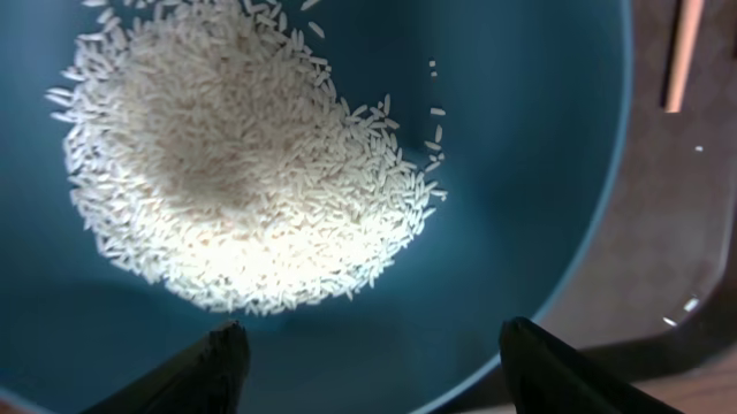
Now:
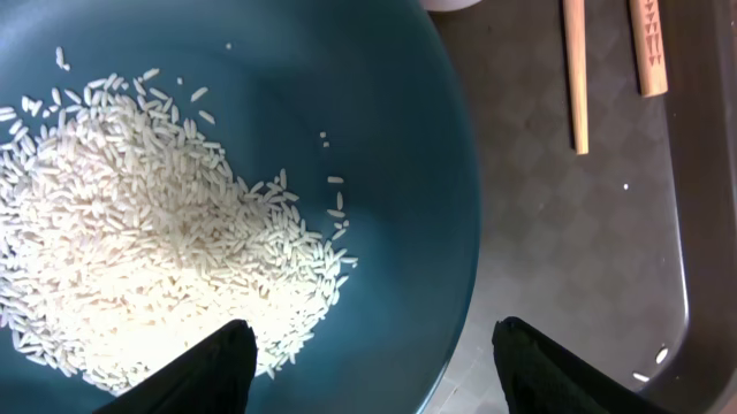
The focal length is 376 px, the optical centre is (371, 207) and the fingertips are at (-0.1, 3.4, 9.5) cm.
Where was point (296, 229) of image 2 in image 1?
[392, 157]
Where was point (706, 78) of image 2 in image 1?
out of view
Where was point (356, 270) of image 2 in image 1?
[444, 204]
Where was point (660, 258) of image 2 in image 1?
[711, 219]
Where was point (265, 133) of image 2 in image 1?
[378, 55]
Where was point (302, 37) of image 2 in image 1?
out of view
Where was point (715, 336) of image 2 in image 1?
out of view
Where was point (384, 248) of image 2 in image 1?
[476, 187]
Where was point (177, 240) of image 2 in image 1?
[278, 157]
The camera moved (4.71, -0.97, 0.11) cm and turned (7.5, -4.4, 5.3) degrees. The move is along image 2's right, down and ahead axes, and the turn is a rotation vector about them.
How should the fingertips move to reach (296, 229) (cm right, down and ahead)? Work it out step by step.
In image 1: (392, 157)
Lens distortion: small
With the camera's turn undone = (392, 157) rotated by (-7.5, 4.4, -5.3) degrees = (418, 203)
Disparity in x = 418 − 296 = 122 px
Pixels from centre = 418 − 371 = 47 px
Depth = (focal length × move right − pixels from centre × move ahead) / disparity = (376 × 4.71 − 47 × 0.11) / 122 = (1770.96 − 5.17) / 122 = 1765.79 / 122 = 14.5 cm
Right of the camera = (x − centre x) × depth / focal length = (296 − 371) × 14.5 / 376 = -2.9 cm
Down from the camera = (y − centre y) × depth / focal length = (229 − 207) × 14.5 / 376 = 0.8 cm
From the fingertips = (right, down, depth) − fingertips = (-2.9, 0.8, 14.5) − (-0.1, 3.4, 9.5) = (-2.8, -2.6, 5.0) cm
If I closed now, would that point be between the fingertips? no
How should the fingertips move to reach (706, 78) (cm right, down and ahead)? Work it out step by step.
In image 1: out of view, so can't triangulate
Estimated depth ≈ 13.6 cm
Right of the camera ≈ 12.3 cm
Down from the camera ≈ -4.7 cm
From the fingertips = (right, down, depth) − fingertips = (12.3, -4.7, 13.6) − (-0.1, 3.4, 9.5) = (12.4, -8.1, 4.1) cm
If I closed now, would that point be between the fingertips? no
